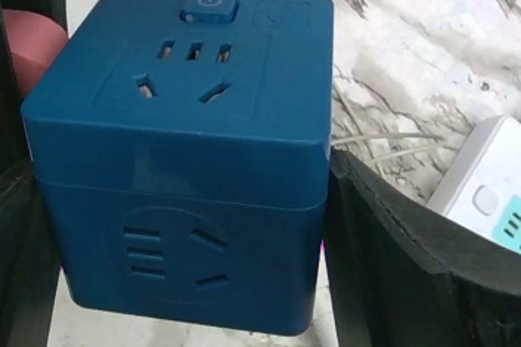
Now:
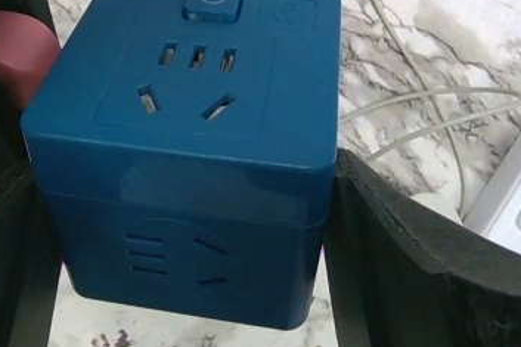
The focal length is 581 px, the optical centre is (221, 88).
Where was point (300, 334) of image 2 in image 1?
out of view
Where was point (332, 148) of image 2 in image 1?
moved
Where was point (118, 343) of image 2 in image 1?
out of view
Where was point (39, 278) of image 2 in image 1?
on the gripper
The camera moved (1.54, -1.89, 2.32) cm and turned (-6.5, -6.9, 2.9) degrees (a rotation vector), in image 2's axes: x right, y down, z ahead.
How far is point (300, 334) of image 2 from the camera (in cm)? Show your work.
Same point in image 1: out of view, so can't triangulate
Depth by eye ≈ 31.9 cm
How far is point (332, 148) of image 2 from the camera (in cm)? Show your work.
Same point in image 1: it moved, so can't triangulate
Depth by eye ≈ 10.2 cm
